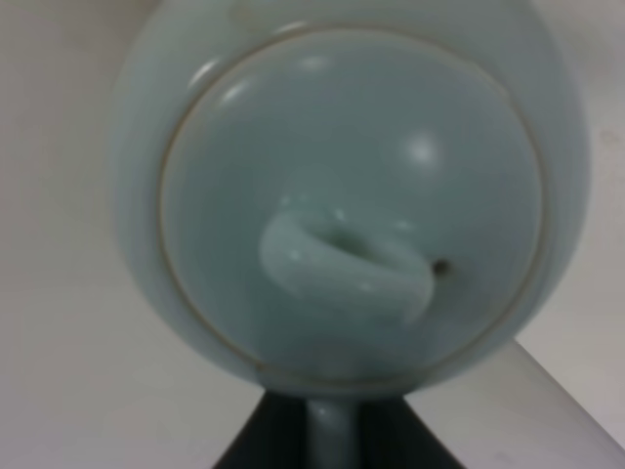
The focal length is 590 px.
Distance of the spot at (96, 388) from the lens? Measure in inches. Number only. 12.2
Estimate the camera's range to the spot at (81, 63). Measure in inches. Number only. 9.7
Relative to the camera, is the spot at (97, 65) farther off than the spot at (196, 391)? nope
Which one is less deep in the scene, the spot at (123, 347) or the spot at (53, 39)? spot at (53, 39)
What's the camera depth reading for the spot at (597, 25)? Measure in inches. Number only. 6.6
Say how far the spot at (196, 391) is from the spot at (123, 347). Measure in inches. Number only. 1.7
